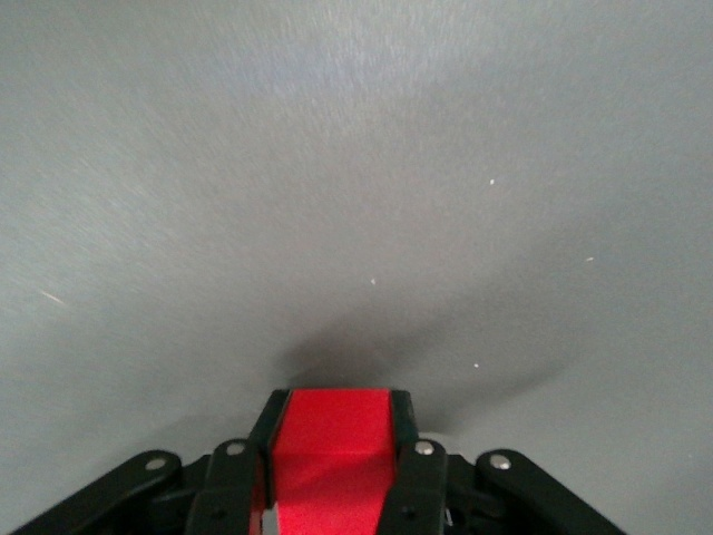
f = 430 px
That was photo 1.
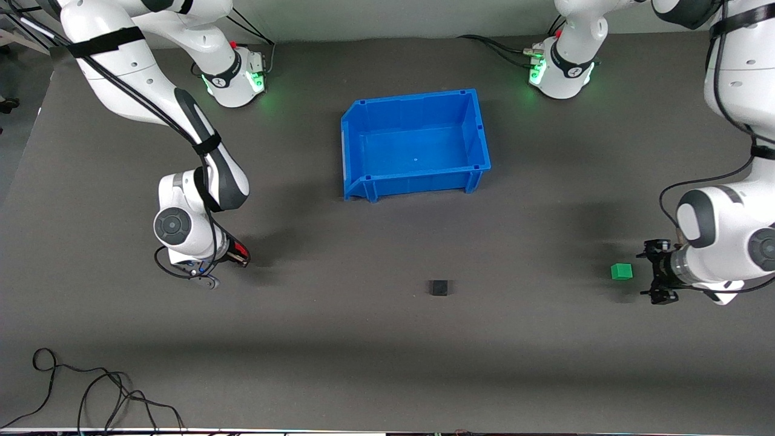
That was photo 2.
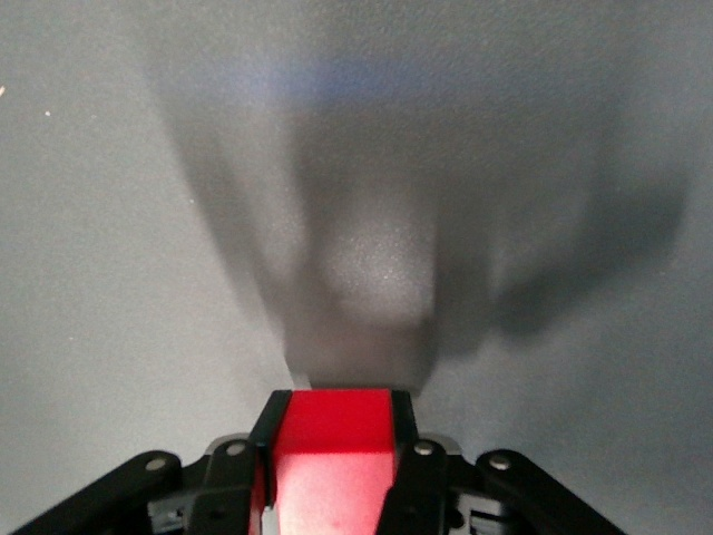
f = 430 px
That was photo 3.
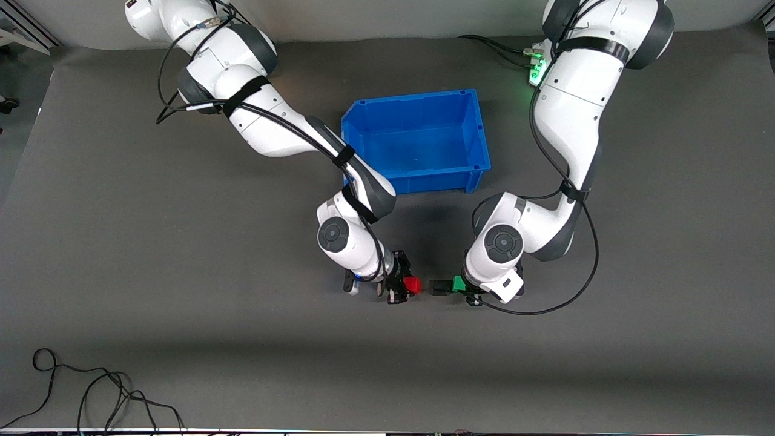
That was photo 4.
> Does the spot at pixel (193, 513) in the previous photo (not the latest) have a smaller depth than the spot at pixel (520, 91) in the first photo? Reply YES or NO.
YES.
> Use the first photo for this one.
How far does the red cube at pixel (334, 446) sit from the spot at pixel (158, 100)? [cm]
12.1 cm.
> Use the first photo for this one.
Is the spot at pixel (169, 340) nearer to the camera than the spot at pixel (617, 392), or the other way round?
The spot at pixel (169, 340).
